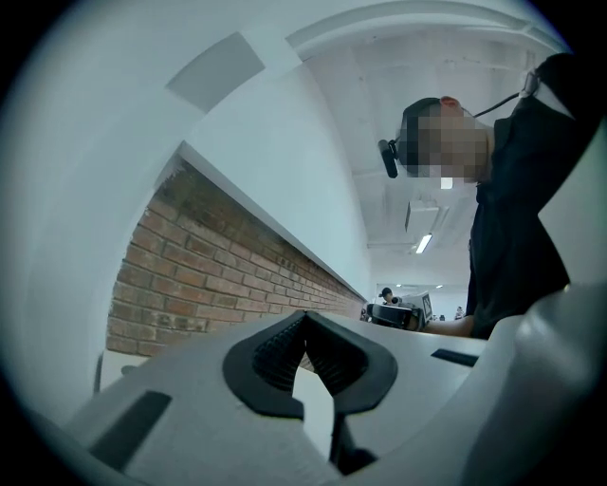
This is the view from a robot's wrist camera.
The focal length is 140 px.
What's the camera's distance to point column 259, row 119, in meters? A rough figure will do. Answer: The distance between the lens and point column 259, row 119 is 0.51 metres.
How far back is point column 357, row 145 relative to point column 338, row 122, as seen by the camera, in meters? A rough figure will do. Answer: Point column 357, row 145 is farther from the camera than point column 338, row 122 by 0.25 metres.
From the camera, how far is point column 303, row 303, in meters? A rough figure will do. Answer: The camera sees point column 303, row 303 at a depth of 1.11 metres.
